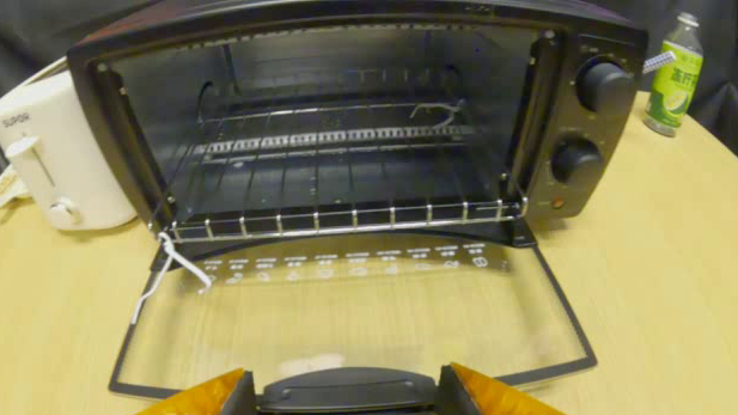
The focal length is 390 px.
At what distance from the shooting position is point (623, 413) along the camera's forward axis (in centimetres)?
16.3

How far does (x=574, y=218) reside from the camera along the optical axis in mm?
299

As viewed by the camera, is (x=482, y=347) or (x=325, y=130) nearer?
(x=482, y=347)

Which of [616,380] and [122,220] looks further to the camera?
[122,220]

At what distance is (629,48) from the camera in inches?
6.78

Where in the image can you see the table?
[711,292]

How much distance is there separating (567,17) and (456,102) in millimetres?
169

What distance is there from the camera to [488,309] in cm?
23.4

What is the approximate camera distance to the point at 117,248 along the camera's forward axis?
277 millimetres

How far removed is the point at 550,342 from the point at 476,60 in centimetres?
24.7

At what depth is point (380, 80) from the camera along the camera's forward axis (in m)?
0.397

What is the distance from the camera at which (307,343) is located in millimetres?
216

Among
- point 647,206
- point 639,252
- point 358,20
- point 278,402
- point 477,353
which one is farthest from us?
point 647,206

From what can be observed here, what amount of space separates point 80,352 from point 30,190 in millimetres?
173

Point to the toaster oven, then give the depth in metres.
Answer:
(351, 113), 0.348 metres

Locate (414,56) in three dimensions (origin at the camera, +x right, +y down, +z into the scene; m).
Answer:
(0.051, -0.190, 0.392)

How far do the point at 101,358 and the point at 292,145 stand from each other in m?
0.243

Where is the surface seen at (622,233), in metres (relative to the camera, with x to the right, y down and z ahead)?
(0.223, 0.023, 0.283)

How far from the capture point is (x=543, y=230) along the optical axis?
29.0 centimetres
